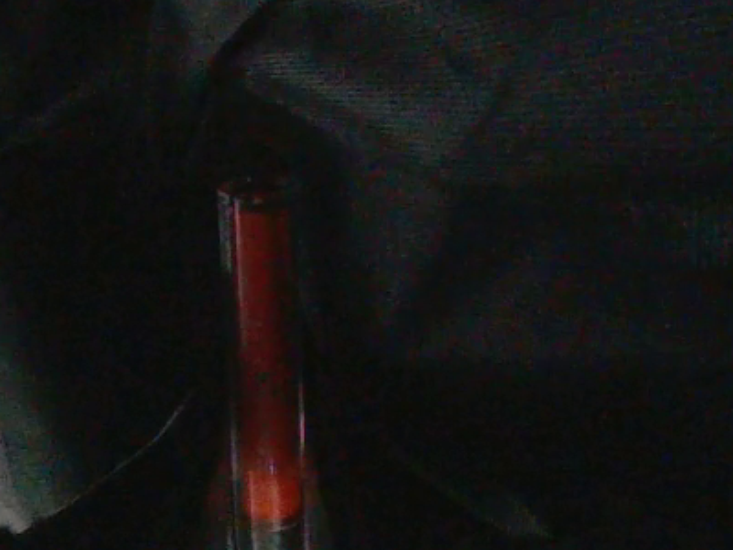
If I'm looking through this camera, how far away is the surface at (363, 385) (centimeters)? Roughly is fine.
11 cm.

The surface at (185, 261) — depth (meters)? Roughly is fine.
0.12 m.

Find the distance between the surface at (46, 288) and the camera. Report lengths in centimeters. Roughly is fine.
11 cm.

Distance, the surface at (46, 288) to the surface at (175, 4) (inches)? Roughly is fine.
2 in.

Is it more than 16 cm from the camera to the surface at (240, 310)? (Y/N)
N.

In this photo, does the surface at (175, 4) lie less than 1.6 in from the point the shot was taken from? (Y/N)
N.

